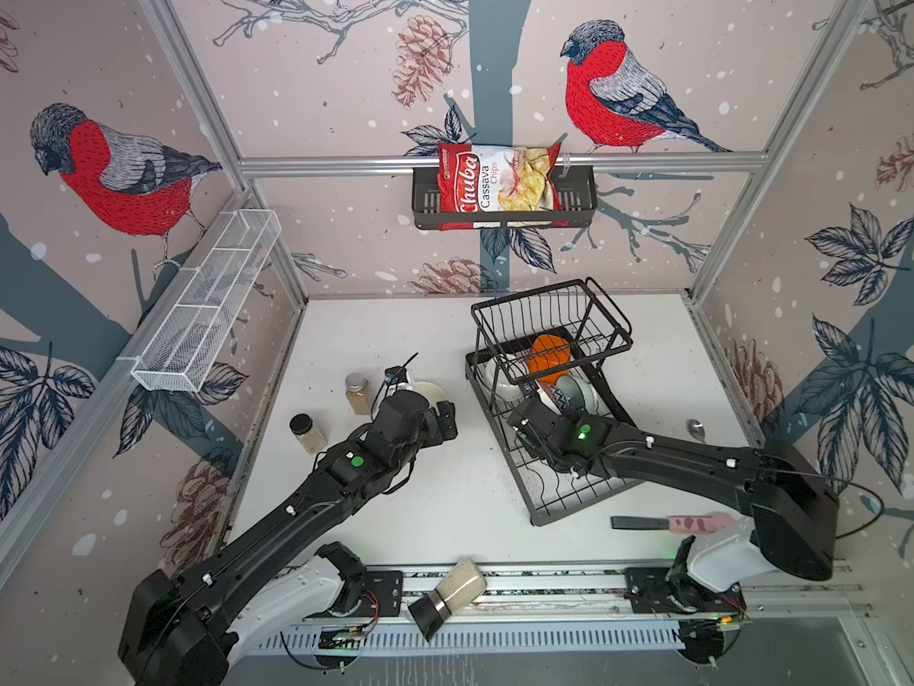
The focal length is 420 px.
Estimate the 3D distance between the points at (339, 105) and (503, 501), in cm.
89.6
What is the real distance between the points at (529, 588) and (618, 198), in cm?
88.8
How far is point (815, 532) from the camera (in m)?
0.43
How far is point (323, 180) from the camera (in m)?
1.00
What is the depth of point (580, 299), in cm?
90.7
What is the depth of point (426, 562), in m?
0.78
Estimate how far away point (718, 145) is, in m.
0.94
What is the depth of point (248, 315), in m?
1.02
